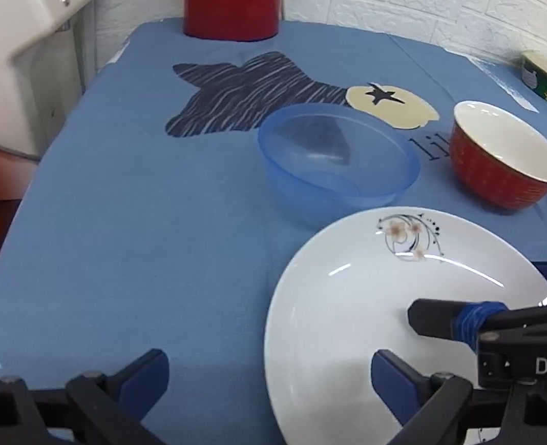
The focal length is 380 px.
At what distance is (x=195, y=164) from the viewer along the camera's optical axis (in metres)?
0.270

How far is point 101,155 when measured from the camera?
0.271 metres

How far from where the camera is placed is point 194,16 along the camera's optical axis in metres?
0.451

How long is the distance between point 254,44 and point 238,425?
448 millimetres

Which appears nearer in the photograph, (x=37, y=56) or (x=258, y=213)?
(x=258, y=213)

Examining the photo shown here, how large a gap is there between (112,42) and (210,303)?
1.809 feet

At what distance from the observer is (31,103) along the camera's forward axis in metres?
0.409

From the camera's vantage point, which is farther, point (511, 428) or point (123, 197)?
point (123, 197)

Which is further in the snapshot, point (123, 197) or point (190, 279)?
point (123, 197)

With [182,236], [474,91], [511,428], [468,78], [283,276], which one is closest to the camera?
[511,428]

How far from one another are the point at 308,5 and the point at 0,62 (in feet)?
1.501

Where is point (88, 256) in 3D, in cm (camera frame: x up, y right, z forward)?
(-1.8, -10.8, 20.5)

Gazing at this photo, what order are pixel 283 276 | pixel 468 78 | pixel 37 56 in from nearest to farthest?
pixel 283 276, pixel 37 56, pixel 468 78

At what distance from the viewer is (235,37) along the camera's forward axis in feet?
1.521

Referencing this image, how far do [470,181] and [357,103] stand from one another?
14.8 centimetres

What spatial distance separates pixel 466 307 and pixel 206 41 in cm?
44.6

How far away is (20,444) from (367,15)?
26.73 inches

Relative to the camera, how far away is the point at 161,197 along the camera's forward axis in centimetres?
24.4

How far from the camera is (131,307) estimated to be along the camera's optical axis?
186 mm

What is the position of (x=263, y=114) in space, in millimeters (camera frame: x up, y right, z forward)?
(96, -9, 330)

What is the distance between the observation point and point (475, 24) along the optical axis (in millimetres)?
568

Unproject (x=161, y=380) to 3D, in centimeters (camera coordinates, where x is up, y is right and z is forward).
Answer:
(-5.7, -4.1, 12.6)

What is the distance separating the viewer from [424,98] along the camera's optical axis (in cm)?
40.7
